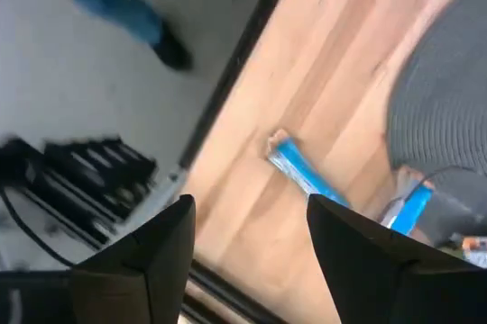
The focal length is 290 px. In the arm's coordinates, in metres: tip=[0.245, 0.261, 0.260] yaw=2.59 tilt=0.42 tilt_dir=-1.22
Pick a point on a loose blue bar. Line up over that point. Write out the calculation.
Loose blue bar: at (304, 175)
Spot straight below the gripper: (311, 152)
Error right in the image ≈ -0.005 m
Error up in the image ≈ -0.026 m
Image right, in the arm's axes = (cos(yaw), sin(yaw)) = (cos(2.59), sin(2.59)) = (-0.852, 0.524)
Image up, in the arm's axes = (-sin(yaw), cos(yaw)) = (-0.524, -0.852)
Move = error right × image right + error up × image up = -0.005 × (-0.852, 0.524) + (-0.026) × (-0.524, -0.852) = (0.018, 0.020) m
Target = tip + move = (0.245, 0.261) + (0.018, 0.020) = (0.263, 0.281) m
Distance to move = √(0.018² + 0.020²) = 0.027 m
Lined up already (within 0.02 m)? 0.027 ≥ 0.02, so no
